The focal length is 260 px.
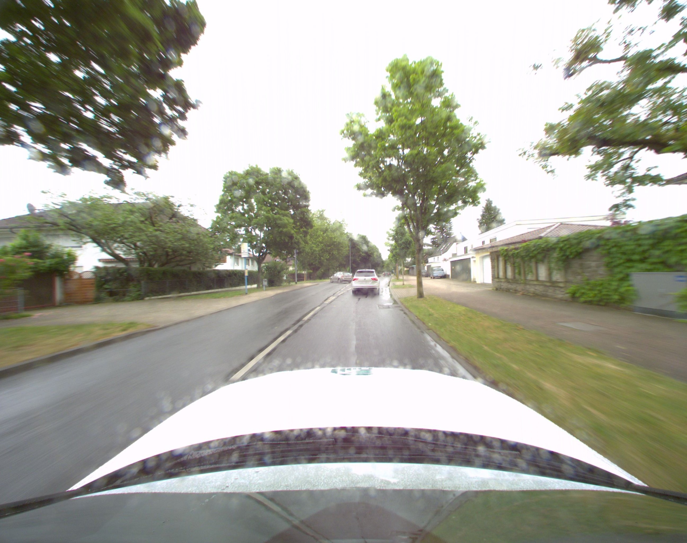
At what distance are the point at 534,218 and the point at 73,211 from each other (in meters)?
38.3

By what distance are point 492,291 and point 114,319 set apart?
1574 centimetres

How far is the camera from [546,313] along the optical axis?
6809 millimetres

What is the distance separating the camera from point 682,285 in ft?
17.4

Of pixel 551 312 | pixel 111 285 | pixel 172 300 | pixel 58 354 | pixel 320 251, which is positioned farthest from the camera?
pixel 320 251

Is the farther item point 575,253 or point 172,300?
point 172,300

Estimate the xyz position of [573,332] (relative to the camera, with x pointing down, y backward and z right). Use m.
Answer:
(1.18, -4.95, 4.33)

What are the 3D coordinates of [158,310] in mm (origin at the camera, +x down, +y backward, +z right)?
(1598, -10402, -7685)

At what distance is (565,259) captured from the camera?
28.9ft

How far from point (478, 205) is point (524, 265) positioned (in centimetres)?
350

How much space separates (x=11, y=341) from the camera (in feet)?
18.2

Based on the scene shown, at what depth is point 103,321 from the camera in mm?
7237

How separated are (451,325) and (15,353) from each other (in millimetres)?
8756

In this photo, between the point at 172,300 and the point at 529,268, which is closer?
the point at 529,268

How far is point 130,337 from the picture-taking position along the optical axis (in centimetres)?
596

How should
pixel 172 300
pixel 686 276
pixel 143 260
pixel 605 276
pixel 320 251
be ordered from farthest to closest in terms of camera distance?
pixel 320 251 > pixel 143 260 > pixel 172 300 > pixel 605 276 > pixel 686 276

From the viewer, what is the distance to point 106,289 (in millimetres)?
15466

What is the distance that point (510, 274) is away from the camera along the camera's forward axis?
1270 cm

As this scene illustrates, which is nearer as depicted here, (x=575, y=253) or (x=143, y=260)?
(x=575, y=253)

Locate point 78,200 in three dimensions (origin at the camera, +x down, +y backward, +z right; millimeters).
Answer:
(-3843, -14467, -15172)

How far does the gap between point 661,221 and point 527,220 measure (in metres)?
25.6

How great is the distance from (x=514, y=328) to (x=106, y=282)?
21114 millimetres

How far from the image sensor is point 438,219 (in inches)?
518
